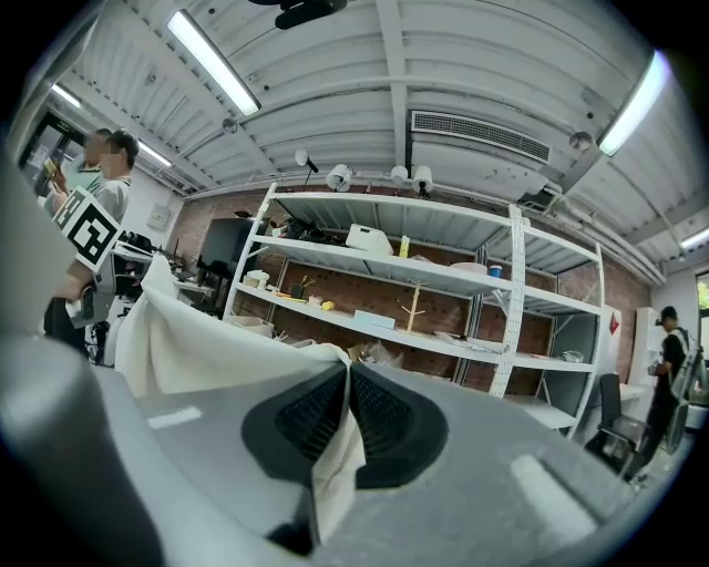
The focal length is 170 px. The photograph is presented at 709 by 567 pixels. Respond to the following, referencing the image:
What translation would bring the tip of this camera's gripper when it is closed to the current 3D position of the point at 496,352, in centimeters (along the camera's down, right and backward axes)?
(33.6, 79.2, -58.7)

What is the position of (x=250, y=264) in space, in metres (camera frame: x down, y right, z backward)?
(-0.151, -0.908, -1.377)

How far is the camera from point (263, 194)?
2.261 m

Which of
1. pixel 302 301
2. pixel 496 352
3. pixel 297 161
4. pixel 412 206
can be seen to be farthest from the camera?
pixel 297 161

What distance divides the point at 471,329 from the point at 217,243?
282.2 centimetres

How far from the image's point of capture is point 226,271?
1539 mm

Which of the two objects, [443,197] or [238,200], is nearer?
[443,197]

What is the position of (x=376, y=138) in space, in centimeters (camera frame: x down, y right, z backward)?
(-152.7, 26.5, -147.1)

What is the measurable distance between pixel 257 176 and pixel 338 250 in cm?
236.9

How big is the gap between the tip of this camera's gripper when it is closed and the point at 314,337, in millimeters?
1652

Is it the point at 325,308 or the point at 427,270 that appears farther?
the point at 325,308

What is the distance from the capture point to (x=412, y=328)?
143.2cm

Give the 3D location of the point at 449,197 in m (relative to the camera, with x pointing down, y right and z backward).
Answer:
(-0.916, 1.075, -1.578)

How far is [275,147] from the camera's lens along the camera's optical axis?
182.3 cm

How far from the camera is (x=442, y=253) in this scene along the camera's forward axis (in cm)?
147.6

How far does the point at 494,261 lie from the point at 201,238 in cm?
444.7

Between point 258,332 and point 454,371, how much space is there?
1661 mm

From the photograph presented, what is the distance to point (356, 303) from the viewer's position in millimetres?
1598

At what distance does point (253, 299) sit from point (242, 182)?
225.9cm

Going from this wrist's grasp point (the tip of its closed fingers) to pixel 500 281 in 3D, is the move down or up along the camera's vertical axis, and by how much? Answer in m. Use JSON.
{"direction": "up", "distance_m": 0.047}

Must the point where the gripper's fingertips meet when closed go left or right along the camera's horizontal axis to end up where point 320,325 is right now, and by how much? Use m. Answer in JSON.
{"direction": "left", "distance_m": 0.303}

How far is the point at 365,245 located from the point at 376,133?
1385 mm

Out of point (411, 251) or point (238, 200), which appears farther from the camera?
point (238, 200)

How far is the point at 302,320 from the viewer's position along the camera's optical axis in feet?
5.560

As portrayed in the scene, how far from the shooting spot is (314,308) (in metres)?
1.010

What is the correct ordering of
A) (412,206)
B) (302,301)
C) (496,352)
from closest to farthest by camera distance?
(496,352)
(412,206)
(302,301)

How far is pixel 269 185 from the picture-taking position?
2.159m
